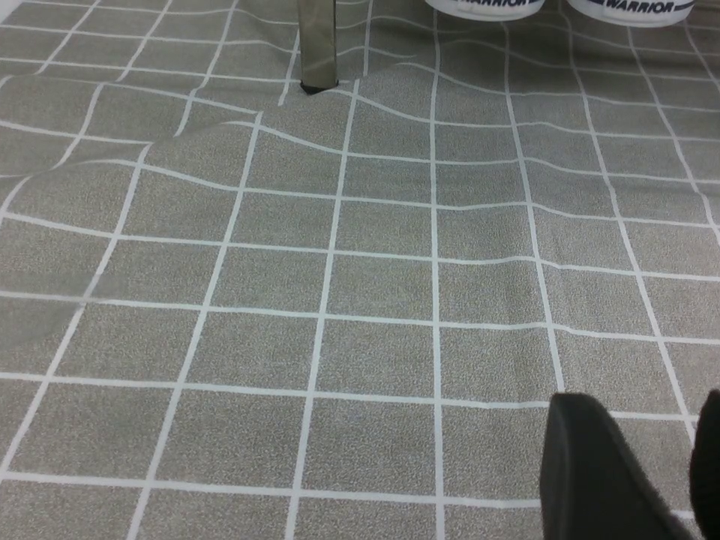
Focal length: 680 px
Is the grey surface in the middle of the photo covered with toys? No, the middle of the grey surface is empty.
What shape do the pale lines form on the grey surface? They form a grid of squares.
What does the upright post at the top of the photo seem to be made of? Shiny metal
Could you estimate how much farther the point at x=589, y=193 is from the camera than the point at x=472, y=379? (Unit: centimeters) 8.7 cm
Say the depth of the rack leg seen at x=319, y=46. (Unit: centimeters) 38.3 cm
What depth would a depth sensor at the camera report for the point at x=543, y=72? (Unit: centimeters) 43.4 cm
